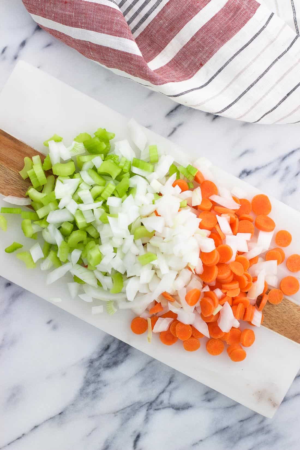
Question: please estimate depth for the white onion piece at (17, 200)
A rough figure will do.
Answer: Roughly 54 cm.

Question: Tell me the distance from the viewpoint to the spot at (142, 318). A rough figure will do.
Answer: Close to 56 cm.

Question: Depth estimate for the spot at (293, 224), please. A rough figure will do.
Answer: Somewhere near 58 cm.

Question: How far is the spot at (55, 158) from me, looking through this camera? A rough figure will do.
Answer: Maybe 53 cm.

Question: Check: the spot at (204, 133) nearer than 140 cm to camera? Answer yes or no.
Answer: Yes.

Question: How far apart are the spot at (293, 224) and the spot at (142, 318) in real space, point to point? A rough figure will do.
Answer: Estimated: 21 cm.

